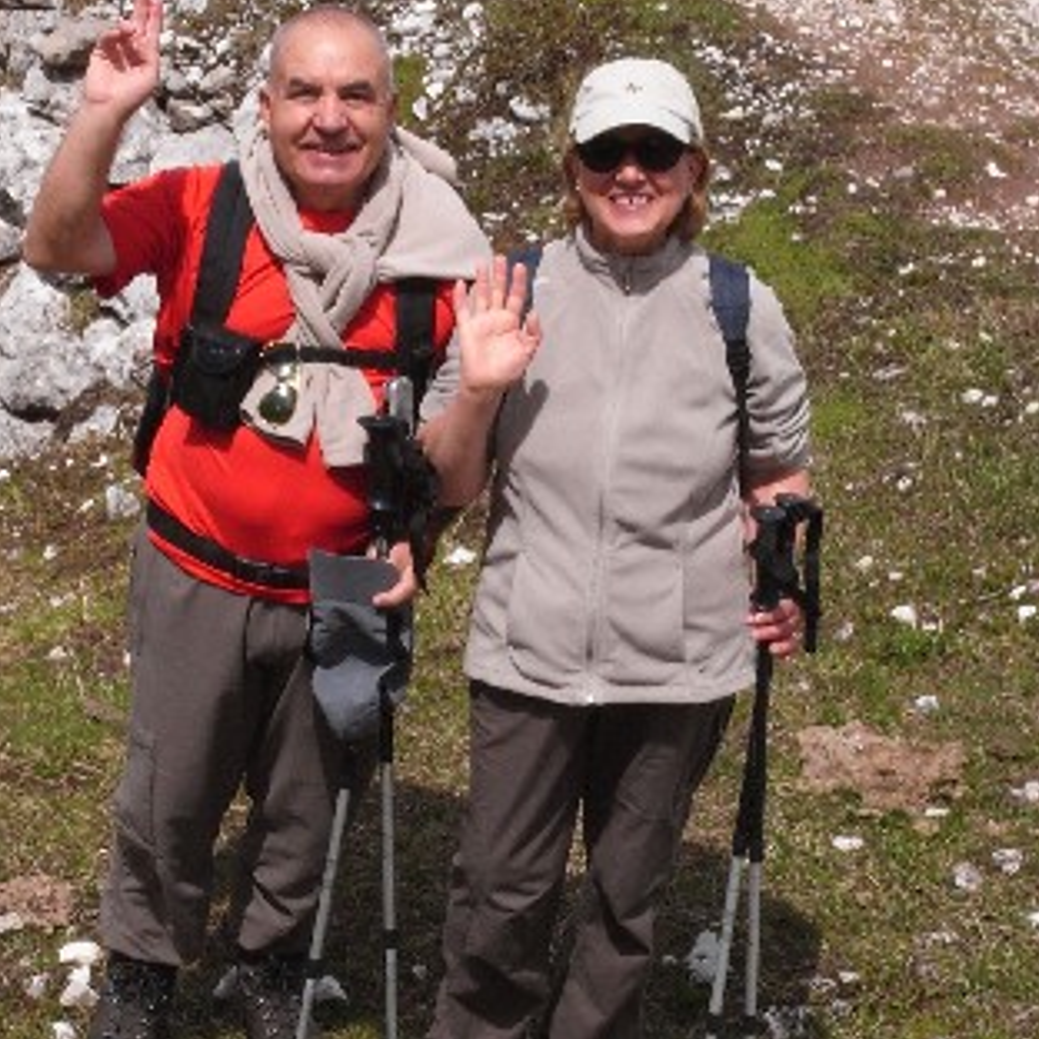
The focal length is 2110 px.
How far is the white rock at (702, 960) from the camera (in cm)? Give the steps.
Edges: (706, 929), (701, 984)
True size ~ 22.0 cm
Size in the image = sqrt((706 - 701)**2 + (984 - 929)**2) = 55 px
Distance = focal length * true size / size in the image = 2110 * 22.0 / 55 = 844.0 cm
